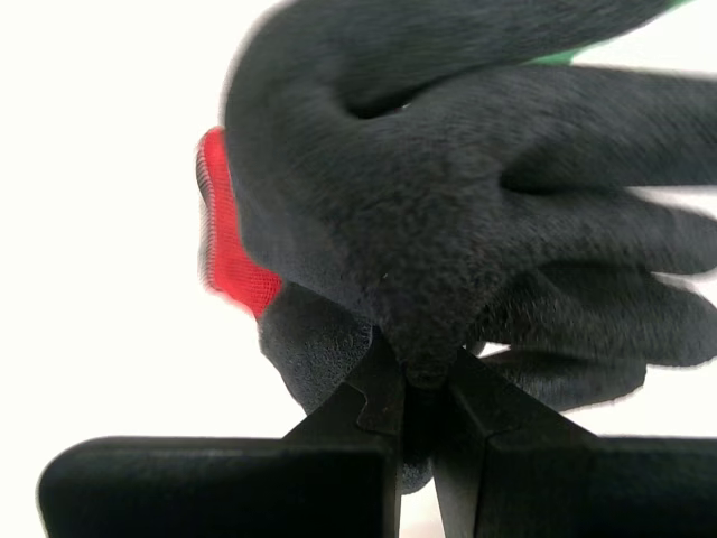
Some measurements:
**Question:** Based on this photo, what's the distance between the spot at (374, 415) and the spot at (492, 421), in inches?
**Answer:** roughly 0.6 inches

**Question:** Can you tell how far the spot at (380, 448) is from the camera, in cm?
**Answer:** 3.4 centimeters or so.

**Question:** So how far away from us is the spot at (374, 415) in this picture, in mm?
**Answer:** 61 millimeters or so.

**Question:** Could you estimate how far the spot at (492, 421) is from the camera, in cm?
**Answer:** Roughly 6.0 centimeters.

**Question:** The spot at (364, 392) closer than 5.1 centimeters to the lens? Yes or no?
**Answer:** No

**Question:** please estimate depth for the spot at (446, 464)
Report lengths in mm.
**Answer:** That's 76 millimeters.

